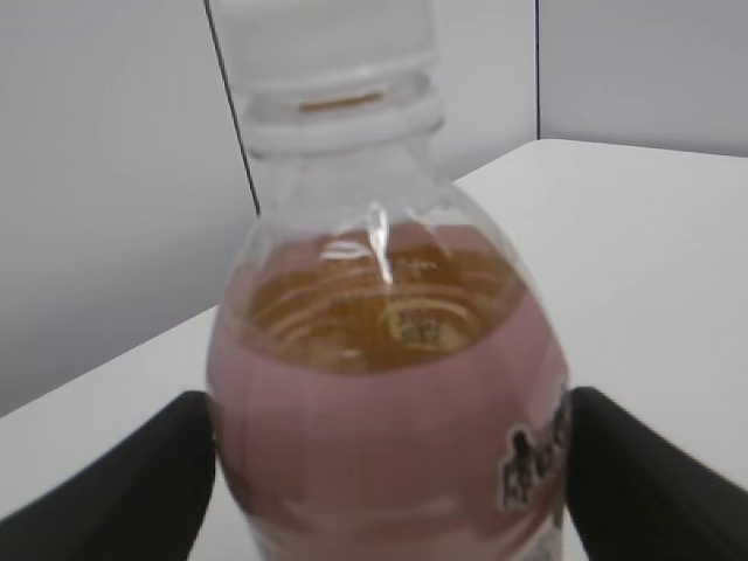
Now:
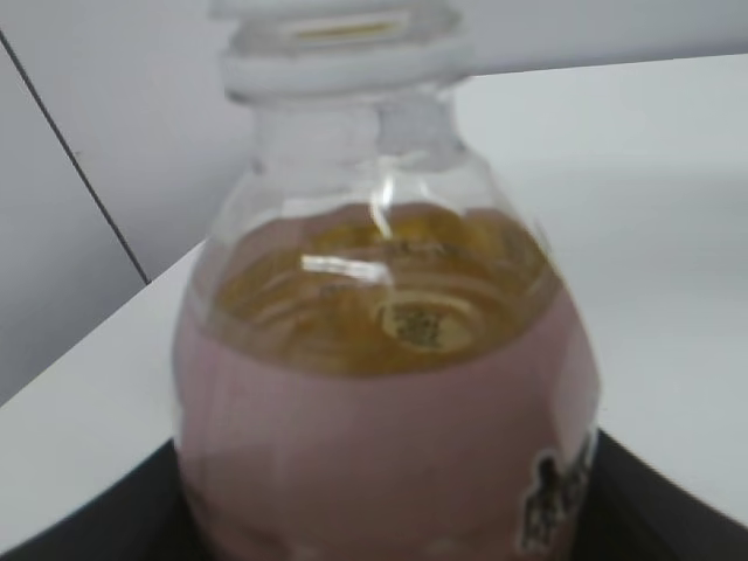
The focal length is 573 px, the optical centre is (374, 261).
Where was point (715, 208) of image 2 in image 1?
out of view
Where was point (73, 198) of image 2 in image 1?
[231, 172]
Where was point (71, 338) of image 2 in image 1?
[195, 297]
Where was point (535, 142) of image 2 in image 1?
[685, 215]
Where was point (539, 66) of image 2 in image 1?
[697, 145]
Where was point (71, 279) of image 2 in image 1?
[210, 244]
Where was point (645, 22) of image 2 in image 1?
out of view
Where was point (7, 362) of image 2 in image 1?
[138, 303]
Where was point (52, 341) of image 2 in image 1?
[178, 295]
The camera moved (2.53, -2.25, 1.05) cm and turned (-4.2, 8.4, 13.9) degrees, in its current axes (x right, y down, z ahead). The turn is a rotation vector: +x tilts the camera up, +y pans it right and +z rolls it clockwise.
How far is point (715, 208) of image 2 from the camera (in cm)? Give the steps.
In image 1: out of view, so can't triangulate
Depth ≈ 33.8 cm
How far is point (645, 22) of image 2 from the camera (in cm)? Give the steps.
In image 1: out of view, so can't triangulate
Depth ≈ 54.5 cm
